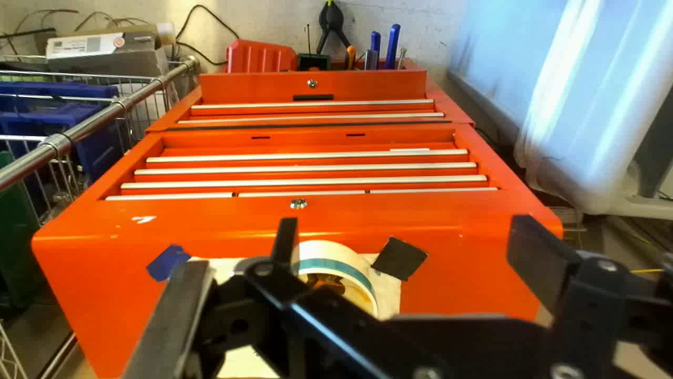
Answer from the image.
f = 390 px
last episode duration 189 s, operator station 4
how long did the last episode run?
The last episode ran 189 s.
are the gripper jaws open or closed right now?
The gripper jaws are open.
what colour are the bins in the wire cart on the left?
The bins near the top of the cart are dark blue.
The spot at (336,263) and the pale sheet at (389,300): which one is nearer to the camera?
the spot at (336,263)
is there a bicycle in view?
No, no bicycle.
